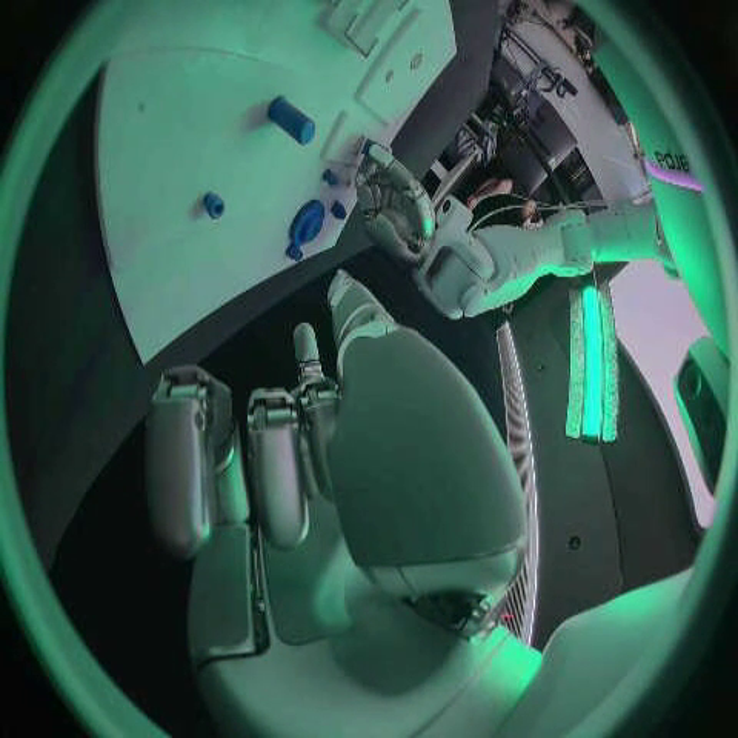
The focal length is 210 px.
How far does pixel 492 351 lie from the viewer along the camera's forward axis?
7.678 feet

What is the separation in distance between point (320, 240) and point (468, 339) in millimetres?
1979

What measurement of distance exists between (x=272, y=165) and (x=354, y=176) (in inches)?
7.05

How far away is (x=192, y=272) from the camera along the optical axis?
147mm

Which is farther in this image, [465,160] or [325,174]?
[465,160]

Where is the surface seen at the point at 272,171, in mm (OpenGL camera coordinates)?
(-83, 146, -148)

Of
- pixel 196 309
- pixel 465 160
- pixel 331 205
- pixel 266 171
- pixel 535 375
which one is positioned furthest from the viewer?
pixel 535 375

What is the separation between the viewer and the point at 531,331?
212.5cm

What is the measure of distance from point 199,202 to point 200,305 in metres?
0.111

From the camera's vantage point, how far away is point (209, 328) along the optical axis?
0.244 meters

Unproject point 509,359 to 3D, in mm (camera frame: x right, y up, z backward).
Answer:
(1871, 100, -2251)

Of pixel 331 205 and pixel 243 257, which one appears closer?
pixel 243 257

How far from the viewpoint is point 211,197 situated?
4.14 inches

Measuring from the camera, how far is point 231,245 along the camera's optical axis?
173 mm

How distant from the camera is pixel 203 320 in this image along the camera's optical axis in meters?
0.221

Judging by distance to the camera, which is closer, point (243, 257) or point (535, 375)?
point (243, 257)

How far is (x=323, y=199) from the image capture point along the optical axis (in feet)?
0.859

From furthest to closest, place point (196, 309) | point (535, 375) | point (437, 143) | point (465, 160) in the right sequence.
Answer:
point (535, 375) → point (465, 160) → point (437, 143) → point (196, 309)

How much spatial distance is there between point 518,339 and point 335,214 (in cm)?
289.3

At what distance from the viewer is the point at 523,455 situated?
1434 millimetres

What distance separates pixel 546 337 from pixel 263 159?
281.9 centimetres

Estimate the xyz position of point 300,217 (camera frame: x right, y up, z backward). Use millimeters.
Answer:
(-81, 159, -238)

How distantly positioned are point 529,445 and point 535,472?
239 millimetres
